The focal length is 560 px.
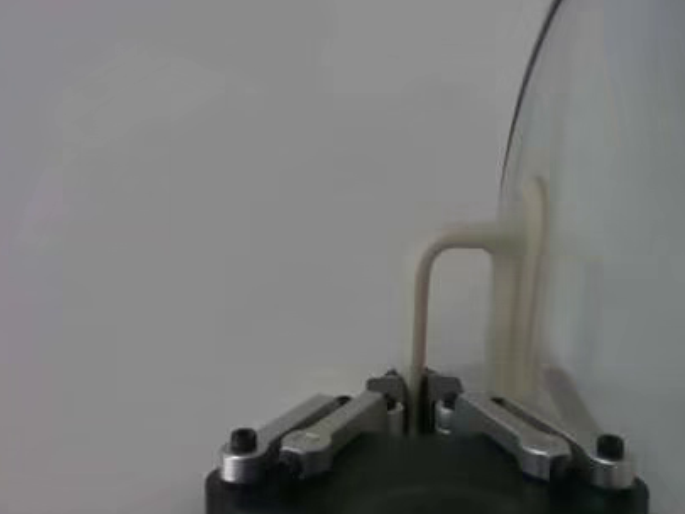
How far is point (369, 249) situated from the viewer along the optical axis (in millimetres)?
576

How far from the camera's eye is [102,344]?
0.62 metres

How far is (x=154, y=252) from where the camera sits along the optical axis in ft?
1.90

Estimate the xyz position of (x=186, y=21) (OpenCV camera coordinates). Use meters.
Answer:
(-0.135, -0.206, 0.492)

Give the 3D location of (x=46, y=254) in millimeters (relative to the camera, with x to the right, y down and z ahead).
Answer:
(-293, -3, 579)

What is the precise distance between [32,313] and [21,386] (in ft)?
0.31

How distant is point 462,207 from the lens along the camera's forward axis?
0.56m

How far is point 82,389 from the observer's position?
641 millimetres

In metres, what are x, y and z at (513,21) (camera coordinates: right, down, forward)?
(0.155, -0.214, 0.488)

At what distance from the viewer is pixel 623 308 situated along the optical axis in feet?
1.42

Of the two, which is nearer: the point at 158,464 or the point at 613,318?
the point at 613,318

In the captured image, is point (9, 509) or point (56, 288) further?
point (9, 509)

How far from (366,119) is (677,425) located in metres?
0.36

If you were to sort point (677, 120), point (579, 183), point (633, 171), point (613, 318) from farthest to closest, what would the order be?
1. point (579, 183)
2. point (613, 318)
3. point (633, 171)
4. point (677, 120)

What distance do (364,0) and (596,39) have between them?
202 mm

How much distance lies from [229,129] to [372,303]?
23.0 cm

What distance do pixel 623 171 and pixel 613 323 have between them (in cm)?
12.9

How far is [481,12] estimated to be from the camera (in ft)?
1.59

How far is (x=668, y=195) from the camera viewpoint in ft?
1.17

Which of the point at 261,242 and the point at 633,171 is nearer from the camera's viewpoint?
the point at 633,171

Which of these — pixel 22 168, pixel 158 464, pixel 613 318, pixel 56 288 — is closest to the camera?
pixel 613 318

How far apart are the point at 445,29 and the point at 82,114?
0.34 m

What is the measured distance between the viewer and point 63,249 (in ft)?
1.89
